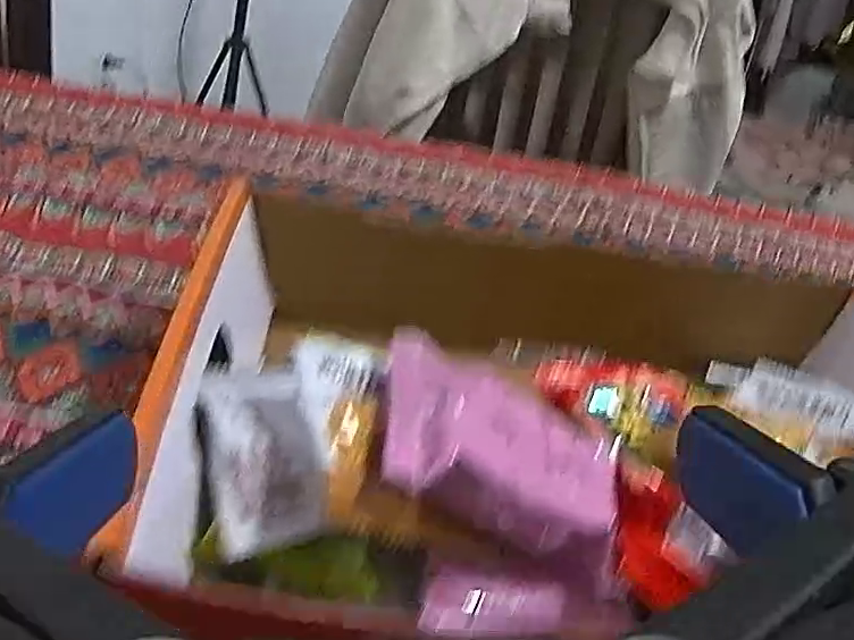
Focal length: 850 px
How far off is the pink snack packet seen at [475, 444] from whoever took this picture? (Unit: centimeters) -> 23.5 centimeters
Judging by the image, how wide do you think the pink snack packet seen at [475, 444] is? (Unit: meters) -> 0.081 meters
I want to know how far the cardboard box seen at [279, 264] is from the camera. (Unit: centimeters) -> 39.5 centimeters
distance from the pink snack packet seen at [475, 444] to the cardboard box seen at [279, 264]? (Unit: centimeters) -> 18.2 centimeters
